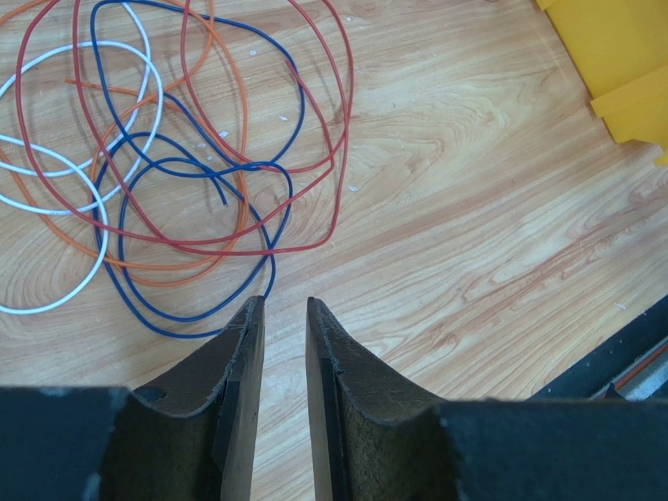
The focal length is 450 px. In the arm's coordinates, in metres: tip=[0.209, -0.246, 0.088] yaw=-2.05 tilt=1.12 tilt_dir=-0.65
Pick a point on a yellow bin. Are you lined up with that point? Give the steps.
Yellow bin: pixel (643, 46)
Spot straight below the gripper: (233, 325)
Error right in the picture ≈ 0.253 m
Error up in the picture ≈ 0.184 m
Picture right, in the arm's axes = (cos(yaw), sin(yaw)) = (cos(-2.05), sin(-2.05)) = (-0.461, -0.887)
Picture up, in the arm's axes = (-sin(yaw), cos(yaw)) = (0.887, -0.461)
Move = error right · picture right + error up · picture up = 0.253 · (-0.461, -0.887) + 0.184 · (0.887, -0.461) = (0.047, -0.309) m
Goal = tip + move = (0.209, -0.246) + (0.047, -0.309) = (0.256, -0.555) m
Distance to move = √(0.047² + (-0.309)²) = 0.313 m
Lined up (within 0.02 m)? 0.313 ≥ 0.02, so no
